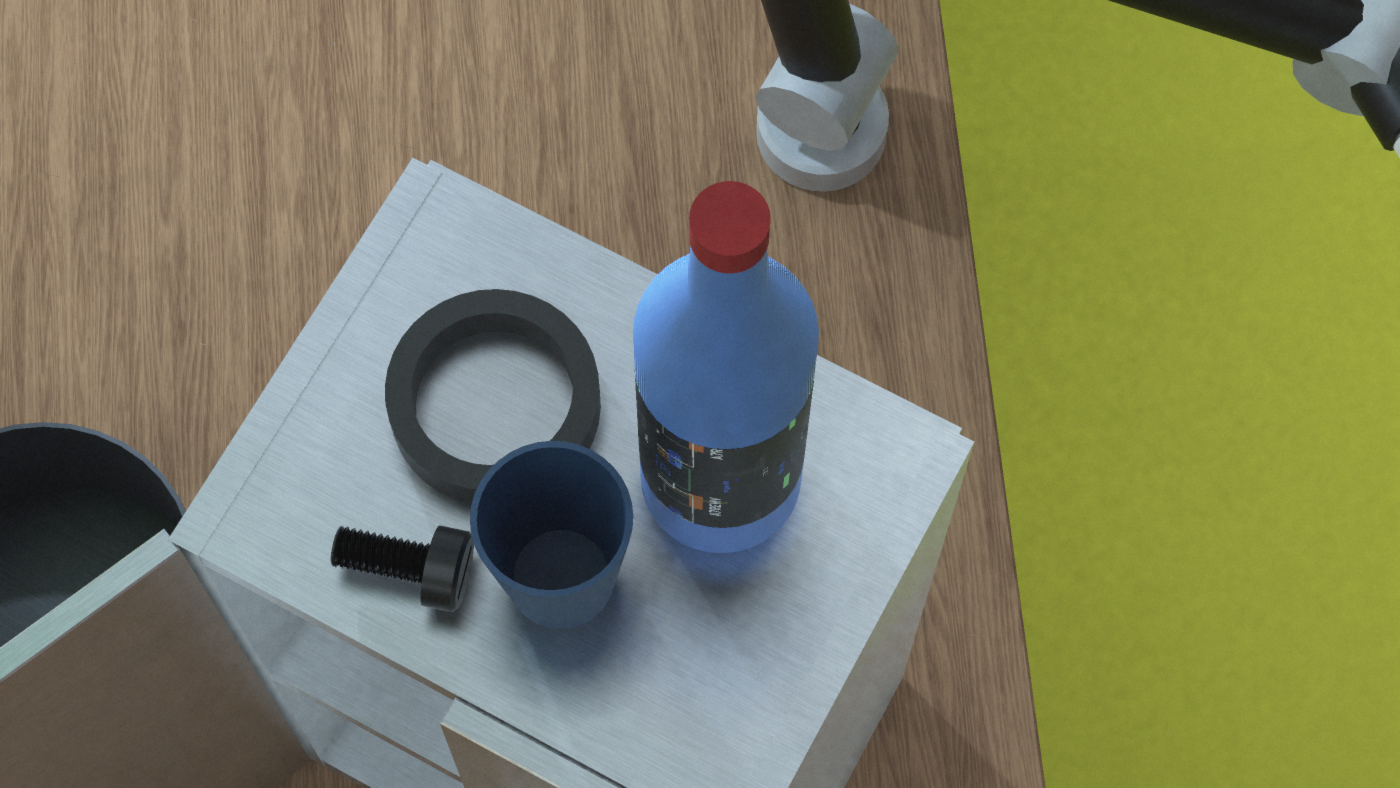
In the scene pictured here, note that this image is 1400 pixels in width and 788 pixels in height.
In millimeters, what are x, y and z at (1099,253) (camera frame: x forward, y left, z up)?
(2736, -409, 144)

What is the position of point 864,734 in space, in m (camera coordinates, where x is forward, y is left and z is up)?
(1.604, -0.099, -0.204)

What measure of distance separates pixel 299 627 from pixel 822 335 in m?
0.47

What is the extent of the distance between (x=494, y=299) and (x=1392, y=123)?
0.68 m

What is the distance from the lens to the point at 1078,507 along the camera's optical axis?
264.2cm

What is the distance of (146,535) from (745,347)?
78.6 centimetres

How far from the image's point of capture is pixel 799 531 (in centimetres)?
125.7

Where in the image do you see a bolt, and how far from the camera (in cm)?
(412, 561), 122.5 cm

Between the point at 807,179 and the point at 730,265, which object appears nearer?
the point at 730,265

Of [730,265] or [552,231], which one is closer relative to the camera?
[730,265]

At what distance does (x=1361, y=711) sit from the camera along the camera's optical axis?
8.438ft

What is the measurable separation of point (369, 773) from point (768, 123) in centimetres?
50.7

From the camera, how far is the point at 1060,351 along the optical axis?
8.854 feet

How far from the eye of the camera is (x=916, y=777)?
1.68 metres

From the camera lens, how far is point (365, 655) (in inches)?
57.61

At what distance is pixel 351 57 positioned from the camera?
1.85 metres

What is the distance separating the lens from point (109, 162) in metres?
1.83
